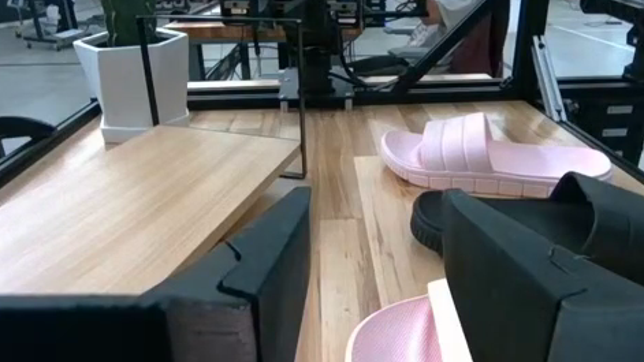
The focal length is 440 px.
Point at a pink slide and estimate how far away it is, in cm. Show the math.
Position in the image: (451, 157)
Edges: (382, 143), (609, 166)
Apparent size = √((609 - 382)² + (166 - 143)²) = 228 px
Real size ≈ 26.8 cm
Distance = focal length × real size / apparent size = 440 × 26.8 / 228 = 51.7 cm
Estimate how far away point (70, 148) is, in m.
0.61
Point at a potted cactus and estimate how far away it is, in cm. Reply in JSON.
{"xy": [108, 52], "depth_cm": 55.9}
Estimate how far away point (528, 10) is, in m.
0.73
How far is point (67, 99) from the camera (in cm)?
358.4
